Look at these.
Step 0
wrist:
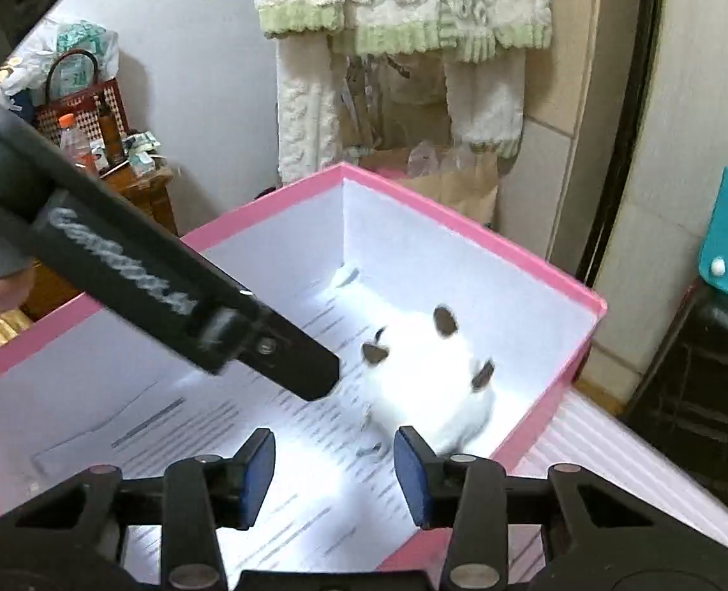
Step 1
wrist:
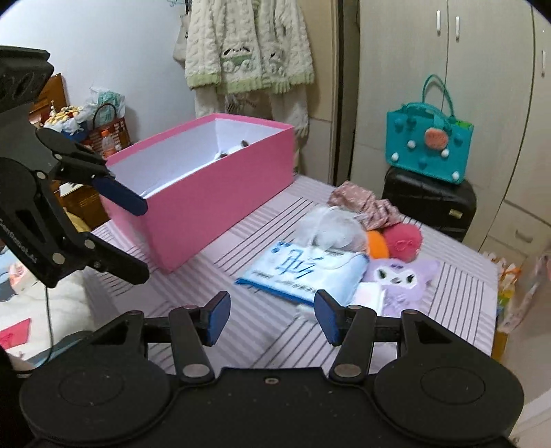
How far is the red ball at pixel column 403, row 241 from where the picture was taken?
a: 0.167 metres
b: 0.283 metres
b: 0.283 metres

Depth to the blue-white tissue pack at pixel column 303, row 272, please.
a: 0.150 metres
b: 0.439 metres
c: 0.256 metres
c: 0.256 metres

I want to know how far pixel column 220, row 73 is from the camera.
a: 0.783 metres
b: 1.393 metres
a: 0.783 metres

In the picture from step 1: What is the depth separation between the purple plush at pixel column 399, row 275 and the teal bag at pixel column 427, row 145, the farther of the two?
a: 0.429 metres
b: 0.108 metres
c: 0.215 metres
a: 0.429 metres

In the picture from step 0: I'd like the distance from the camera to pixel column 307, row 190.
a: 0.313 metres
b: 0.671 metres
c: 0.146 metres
a: 0.313 metres

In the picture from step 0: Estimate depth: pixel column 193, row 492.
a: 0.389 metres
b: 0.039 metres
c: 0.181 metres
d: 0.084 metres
d: 0.084 metres

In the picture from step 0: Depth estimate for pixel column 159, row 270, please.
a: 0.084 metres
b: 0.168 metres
a: 0.084 metres

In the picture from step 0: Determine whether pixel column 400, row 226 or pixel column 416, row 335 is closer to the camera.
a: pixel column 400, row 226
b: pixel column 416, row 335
b: pixel column 416, row 335

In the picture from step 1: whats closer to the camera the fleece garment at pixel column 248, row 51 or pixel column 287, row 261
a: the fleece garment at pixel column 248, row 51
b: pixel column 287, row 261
b: pixel column 287, row 261

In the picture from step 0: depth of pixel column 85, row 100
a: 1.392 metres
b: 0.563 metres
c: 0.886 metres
c: 0.886 metres

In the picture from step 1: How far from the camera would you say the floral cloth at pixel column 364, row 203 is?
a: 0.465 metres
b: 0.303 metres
b: 0.303 metres

